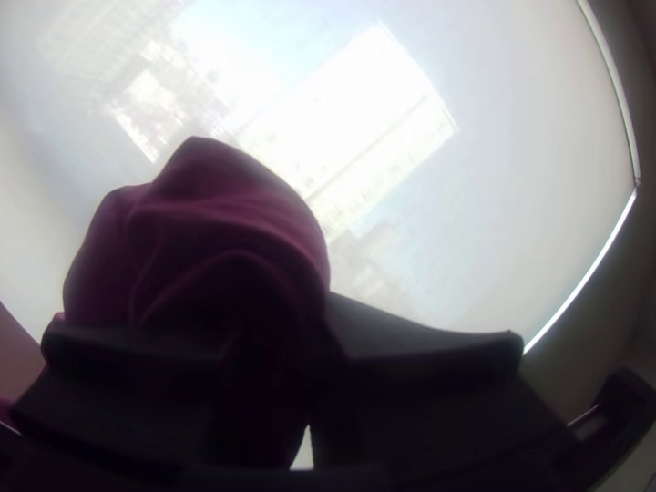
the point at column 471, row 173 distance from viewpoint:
46.2 centimetres
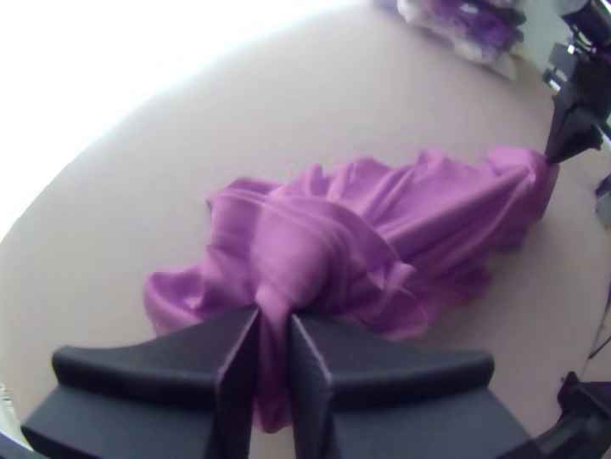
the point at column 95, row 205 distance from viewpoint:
32.3 centimetres
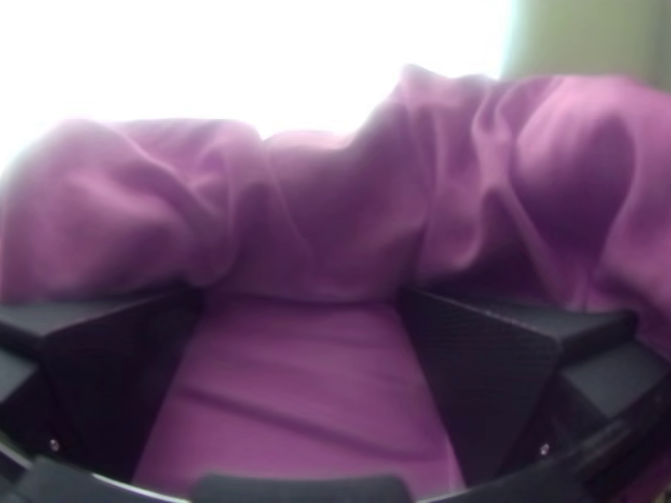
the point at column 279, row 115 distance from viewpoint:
38.7 centimetres
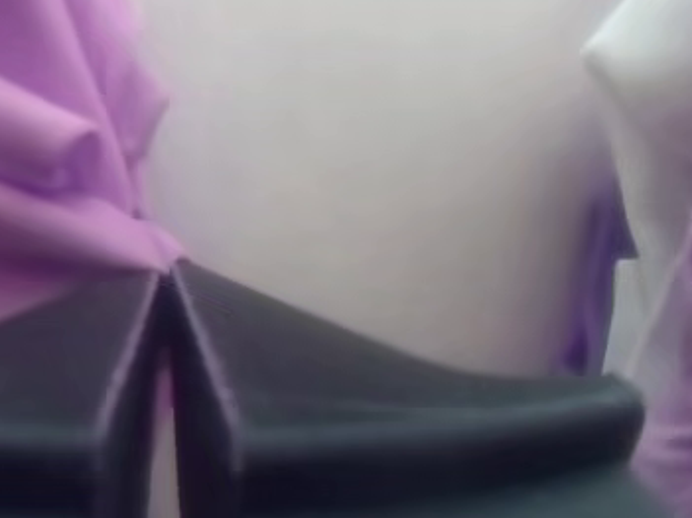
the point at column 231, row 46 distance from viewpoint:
14.4 centimetres
